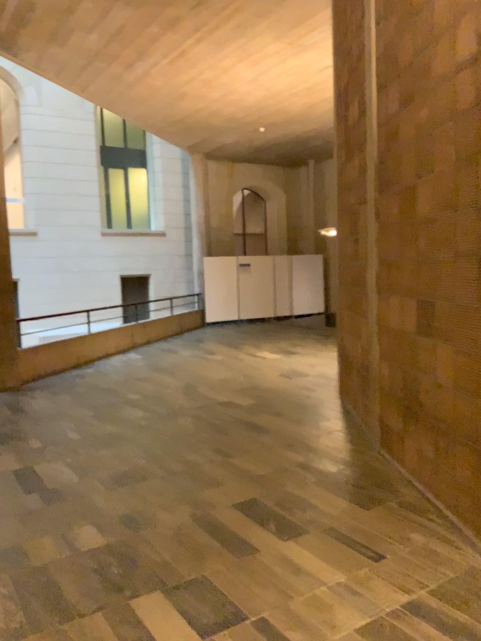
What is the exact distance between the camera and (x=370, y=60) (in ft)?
13.7

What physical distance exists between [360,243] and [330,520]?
236 centimetres

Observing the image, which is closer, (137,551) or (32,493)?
(137,551)

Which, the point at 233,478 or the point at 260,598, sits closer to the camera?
the point at 260,598

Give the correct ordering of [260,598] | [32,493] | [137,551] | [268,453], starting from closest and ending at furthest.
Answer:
[260,598], [137,551], [32,493], [268,453]

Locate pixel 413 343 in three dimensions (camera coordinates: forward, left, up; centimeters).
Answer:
(360, -115, -16)

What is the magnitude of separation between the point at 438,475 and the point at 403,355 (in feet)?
2.87

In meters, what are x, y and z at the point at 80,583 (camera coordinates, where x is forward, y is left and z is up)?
(2.70, 0.81, -1.33)

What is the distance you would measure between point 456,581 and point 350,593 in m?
0.53

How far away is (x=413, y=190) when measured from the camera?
3465 millimetres

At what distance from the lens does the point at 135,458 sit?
14.6ft

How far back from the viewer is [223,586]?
8.65ft

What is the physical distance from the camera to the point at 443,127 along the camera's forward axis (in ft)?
9.92

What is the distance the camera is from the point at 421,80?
3305 mm

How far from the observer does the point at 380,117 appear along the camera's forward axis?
13.3 feet

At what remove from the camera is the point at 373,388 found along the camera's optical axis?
4480mm

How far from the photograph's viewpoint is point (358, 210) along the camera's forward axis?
15.0 ft

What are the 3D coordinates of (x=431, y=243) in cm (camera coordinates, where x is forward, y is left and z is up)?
(325, -115, 46)

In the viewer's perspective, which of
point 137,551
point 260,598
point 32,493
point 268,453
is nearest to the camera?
point 260,598

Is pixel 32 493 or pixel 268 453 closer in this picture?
pixel 32 493

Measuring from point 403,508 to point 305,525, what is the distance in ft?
2.15

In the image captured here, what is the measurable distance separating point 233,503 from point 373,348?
5.79ft

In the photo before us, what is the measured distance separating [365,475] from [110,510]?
1.82 metres
